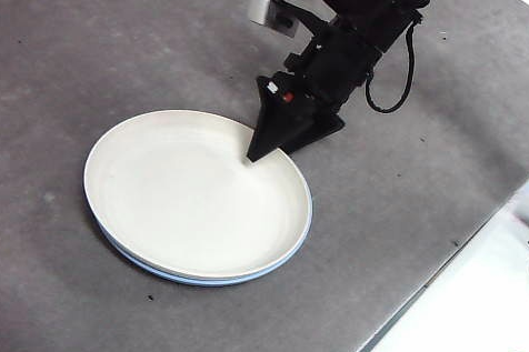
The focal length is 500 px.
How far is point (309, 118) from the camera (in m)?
0.513
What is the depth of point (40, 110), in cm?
51.0
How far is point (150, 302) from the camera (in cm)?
42.2
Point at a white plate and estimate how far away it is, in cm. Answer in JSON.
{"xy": [197, 214], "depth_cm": 47.9}
